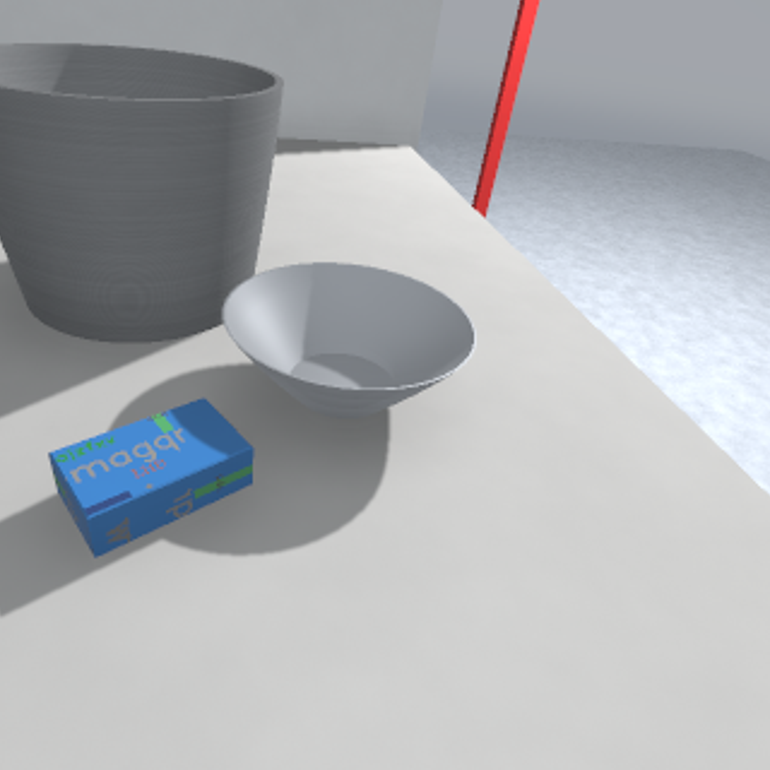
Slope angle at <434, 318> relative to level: 52°
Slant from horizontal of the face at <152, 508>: 90°
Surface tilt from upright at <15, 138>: 6°
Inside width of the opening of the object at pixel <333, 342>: 5.0in
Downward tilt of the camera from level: 35°
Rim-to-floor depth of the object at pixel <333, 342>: 1.7in
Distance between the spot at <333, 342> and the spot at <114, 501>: 6.7in
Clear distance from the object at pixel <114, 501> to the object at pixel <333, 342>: 1.1in
